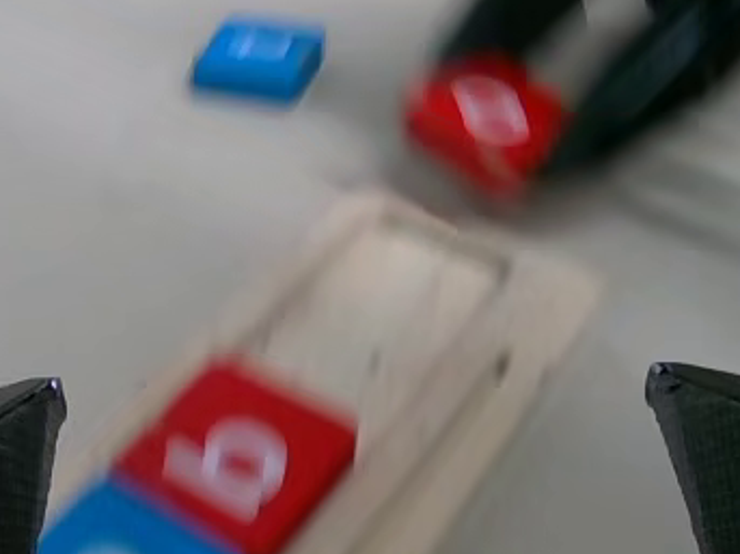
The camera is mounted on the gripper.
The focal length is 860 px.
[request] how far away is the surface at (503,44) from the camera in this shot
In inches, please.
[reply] 8.8 inches.
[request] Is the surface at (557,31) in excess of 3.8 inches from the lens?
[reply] Yes.
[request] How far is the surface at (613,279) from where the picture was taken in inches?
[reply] 7.4 inches.
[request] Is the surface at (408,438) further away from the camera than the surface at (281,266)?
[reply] No.
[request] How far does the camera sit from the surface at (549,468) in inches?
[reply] 5.9 inches.
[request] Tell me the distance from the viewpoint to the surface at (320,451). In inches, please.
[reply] 5.5 inches.
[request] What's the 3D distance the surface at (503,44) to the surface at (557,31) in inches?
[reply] 0.9 inches.
